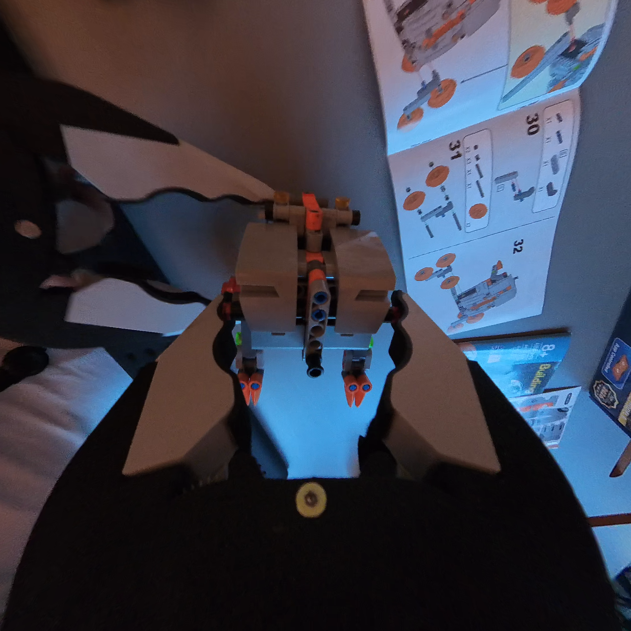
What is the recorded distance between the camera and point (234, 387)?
0.257 feet

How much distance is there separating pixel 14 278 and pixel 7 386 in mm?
240

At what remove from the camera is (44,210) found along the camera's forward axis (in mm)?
101

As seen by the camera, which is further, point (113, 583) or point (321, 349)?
point (321, 349)

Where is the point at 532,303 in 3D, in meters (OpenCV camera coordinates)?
(0.210, -0.012, 0.258)

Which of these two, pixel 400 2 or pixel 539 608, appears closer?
pixel 539 608

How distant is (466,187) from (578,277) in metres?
0.15

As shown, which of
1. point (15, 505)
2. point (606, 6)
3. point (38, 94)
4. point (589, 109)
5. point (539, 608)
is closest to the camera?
point (539, 608)

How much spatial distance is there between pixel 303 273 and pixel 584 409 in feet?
1.46

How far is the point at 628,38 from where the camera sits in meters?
0.16

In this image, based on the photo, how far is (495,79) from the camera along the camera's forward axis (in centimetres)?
16.0

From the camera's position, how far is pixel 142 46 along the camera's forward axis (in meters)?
0.16

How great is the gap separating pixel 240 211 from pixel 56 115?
125mm

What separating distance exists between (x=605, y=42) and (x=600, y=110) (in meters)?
0.04

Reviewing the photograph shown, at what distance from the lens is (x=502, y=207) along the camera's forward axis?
0.684 ft

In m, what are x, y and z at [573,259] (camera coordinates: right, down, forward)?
(0.229, -0.050, 0.236)

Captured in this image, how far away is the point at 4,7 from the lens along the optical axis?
0.15 meters

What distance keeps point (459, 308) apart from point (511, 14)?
0.20m

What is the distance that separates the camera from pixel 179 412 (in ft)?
0.23

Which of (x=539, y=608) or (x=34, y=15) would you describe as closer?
(x=539, y=608)

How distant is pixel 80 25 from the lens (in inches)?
6.27

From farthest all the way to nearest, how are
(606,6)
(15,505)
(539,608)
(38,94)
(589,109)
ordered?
(15,505), (589,109), (606,6), (38,94), (539,608)

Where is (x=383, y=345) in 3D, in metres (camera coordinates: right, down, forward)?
(0.074, 0.032, 0.291)
